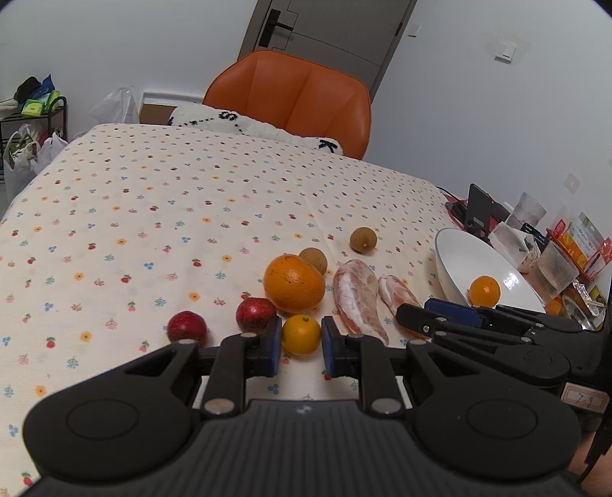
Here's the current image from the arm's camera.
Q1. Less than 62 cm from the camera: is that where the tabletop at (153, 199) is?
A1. yep

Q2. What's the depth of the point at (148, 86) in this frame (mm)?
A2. ~1214 mm

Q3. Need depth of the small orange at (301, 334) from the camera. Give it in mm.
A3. ~150 mm

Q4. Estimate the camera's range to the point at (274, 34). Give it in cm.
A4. ~121.3 cm

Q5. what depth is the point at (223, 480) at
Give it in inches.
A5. ~1.5 in

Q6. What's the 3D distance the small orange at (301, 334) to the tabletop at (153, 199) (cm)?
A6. ~20.0 cm

